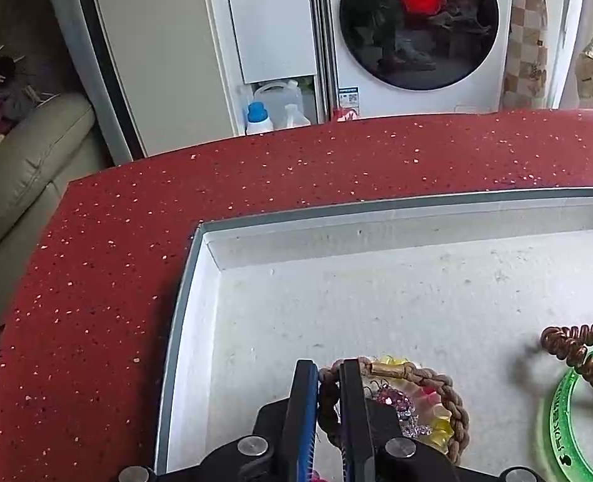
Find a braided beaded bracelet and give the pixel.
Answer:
(442, 396)

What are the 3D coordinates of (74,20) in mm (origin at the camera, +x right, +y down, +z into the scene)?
(-534, -529, 694)

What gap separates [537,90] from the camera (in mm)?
1133

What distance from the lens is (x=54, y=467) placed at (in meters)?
0.147

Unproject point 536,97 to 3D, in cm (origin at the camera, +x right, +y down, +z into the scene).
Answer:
(86.3, -55.0, 115.1)

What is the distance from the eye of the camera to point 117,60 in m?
0.781

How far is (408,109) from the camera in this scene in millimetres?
1184

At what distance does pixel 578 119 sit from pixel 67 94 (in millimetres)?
1071

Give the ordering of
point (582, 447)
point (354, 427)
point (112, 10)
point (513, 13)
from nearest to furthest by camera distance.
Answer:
point (354, 427), point (582, 447), point (112, 10), point (513, 13)

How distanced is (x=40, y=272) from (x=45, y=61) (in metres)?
1.020

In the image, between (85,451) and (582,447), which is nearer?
(582,447)

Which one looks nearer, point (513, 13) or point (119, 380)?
point (119, 380)

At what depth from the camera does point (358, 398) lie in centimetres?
9.5

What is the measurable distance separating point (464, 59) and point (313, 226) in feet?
3.758

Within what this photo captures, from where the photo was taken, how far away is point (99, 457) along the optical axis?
0.151m

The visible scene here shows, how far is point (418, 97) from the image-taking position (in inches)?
45.29

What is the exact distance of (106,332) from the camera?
0.680 ft

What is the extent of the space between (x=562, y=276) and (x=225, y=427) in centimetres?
19.6
